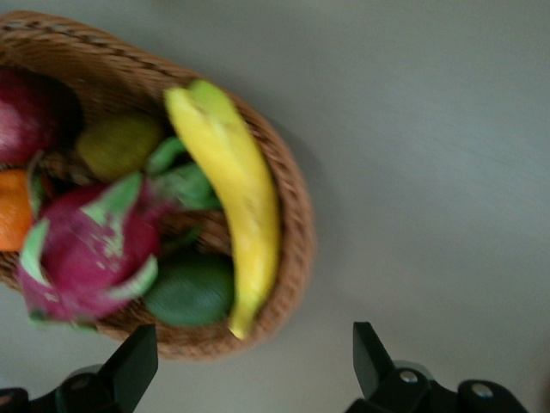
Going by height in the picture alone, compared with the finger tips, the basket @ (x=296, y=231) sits higher.
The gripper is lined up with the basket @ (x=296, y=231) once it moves 3 centimeters to the right and 3 centimeters up.
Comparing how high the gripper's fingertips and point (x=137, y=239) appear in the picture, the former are lower.
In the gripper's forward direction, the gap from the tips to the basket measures 9 centimeters.
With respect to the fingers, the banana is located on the left.
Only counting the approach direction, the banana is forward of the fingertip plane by 8 centimeters.
